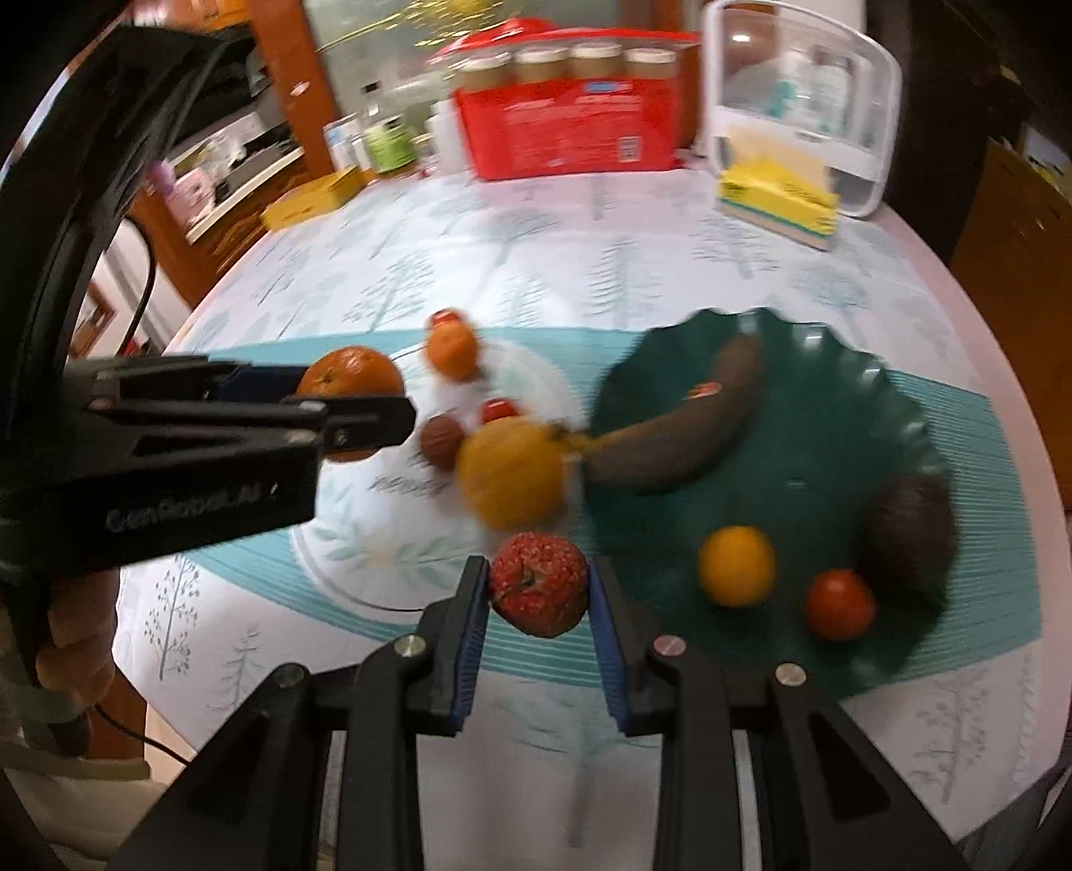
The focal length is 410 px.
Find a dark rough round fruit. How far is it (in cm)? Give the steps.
Location: (441, 437)
Edges: (432, 465), (449, 415)
Size in the image = √((449 - 432)² + (465 - 415)²) = 53 px
Actual size ≈ 3.0 cm
Distance from the camera = focal length × actual size / size in the image = 410 × 3.0 / 53 = 23.2 cm
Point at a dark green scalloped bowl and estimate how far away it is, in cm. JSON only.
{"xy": [831, 433], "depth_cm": 20.5}
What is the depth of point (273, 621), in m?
0.200
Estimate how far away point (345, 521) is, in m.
0.229
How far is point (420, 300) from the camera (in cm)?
33.3
